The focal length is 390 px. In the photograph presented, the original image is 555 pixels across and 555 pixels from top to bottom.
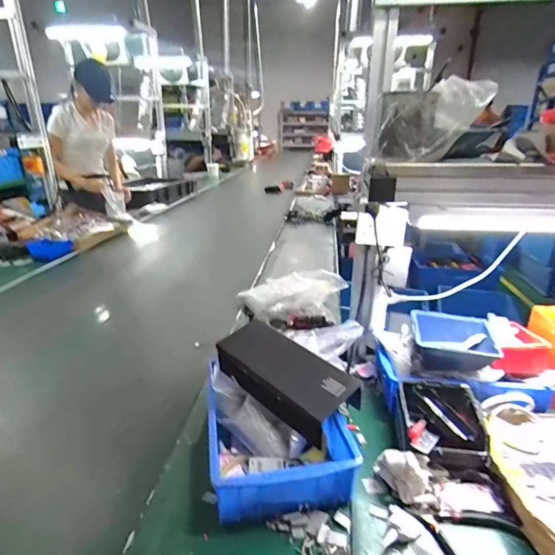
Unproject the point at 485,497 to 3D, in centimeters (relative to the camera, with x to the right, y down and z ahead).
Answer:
(28.8, 30.5, 54.7)

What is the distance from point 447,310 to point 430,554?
191.3cm

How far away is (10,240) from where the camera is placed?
5.562 feet

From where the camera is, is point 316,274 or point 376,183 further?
point 316,274

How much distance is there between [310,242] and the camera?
1.919 meters

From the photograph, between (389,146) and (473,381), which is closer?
(389,146)

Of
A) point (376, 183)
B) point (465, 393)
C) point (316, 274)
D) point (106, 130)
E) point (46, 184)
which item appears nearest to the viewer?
point (376, 183)

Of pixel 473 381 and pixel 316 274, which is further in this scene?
pixel 316 274

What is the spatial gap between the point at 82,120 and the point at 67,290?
3.304 feet

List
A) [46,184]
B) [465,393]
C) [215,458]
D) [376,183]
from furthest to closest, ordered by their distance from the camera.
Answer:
[46,184] → [465,393] → [376,183] → [215,458]

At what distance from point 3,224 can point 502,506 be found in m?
1.976

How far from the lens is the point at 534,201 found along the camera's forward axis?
0.574 metres

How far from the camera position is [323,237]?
2008 millimetres

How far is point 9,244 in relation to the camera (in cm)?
165.6

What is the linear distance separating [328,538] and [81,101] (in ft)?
7.358

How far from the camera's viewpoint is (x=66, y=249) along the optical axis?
62.84 inches

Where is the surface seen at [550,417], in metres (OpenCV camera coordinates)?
(0.451, 0.232, 0.652)

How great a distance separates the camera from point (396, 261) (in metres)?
0.762

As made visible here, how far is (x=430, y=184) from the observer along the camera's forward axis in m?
0.584

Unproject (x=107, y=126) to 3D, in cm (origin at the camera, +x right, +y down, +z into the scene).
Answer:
(-96.1, -85.5, 222.9)

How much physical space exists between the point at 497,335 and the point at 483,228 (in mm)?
283

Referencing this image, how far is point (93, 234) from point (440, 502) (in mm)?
1818

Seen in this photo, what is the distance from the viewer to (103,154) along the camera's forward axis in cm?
230.0
